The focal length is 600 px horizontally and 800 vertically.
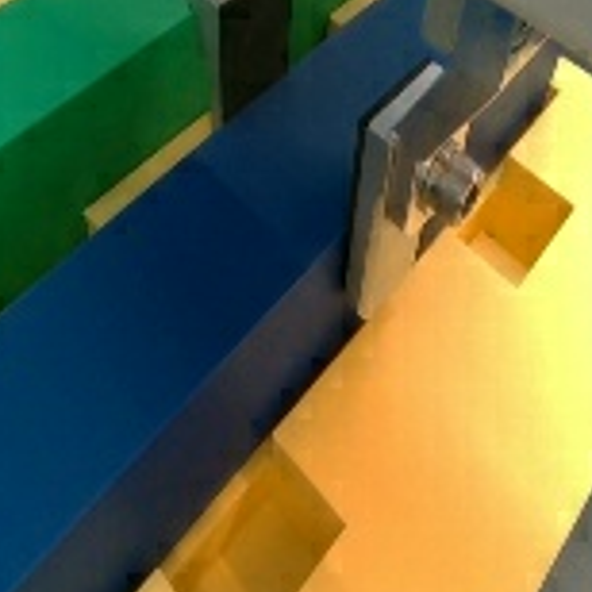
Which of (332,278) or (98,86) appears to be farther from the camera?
(98,86)

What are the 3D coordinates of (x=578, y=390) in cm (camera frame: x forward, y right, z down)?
(14.7, 6.8, 1.7)

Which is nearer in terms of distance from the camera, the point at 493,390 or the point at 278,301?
the point at 278,301

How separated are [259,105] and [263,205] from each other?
2.5 cm

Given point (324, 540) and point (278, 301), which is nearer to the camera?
point (278, 301)

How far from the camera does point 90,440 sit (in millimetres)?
99

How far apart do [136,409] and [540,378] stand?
0.098 m

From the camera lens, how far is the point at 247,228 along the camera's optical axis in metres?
0.125

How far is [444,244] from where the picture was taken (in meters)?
0.167

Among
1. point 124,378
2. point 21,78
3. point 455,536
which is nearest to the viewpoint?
point 124,378

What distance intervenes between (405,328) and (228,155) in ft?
0.179

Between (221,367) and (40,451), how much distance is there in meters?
0.032

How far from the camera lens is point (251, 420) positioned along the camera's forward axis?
0.129 metres

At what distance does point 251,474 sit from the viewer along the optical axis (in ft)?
0.458

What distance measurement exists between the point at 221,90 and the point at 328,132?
0.085ft

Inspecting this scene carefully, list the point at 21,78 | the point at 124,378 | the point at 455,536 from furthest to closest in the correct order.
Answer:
the point at 21,78 → the point at 455,536 → the point at 124,378

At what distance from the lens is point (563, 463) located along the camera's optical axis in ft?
0.451

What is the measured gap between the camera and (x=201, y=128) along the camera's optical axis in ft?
0.601

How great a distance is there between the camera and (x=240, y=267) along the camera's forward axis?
0.392 feet

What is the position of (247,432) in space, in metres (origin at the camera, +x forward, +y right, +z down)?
(0.130, -0.011, 0.022)

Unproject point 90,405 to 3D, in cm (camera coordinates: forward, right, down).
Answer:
(10.2, -3.6, 1.4)

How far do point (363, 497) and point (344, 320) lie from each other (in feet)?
0.107

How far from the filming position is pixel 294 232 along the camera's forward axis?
12.5 cm
